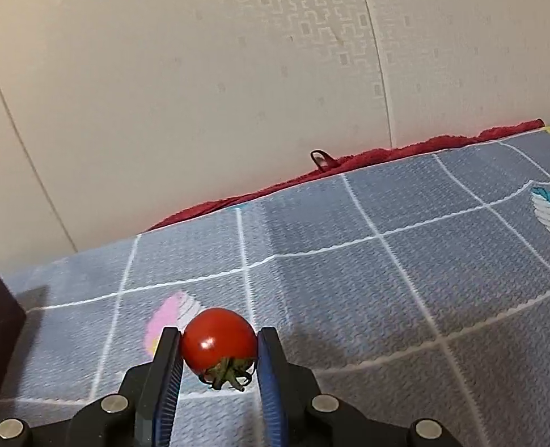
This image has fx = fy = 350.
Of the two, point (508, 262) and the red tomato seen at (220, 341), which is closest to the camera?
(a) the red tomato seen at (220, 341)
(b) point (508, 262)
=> a
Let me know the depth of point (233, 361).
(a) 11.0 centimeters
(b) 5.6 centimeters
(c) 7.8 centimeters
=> a
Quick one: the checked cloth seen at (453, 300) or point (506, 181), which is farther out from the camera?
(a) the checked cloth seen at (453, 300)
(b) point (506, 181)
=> b
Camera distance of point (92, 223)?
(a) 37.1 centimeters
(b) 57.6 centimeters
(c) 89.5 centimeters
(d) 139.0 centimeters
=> a
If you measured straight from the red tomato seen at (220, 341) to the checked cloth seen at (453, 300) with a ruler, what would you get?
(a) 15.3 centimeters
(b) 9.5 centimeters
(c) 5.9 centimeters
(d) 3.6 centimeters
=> a
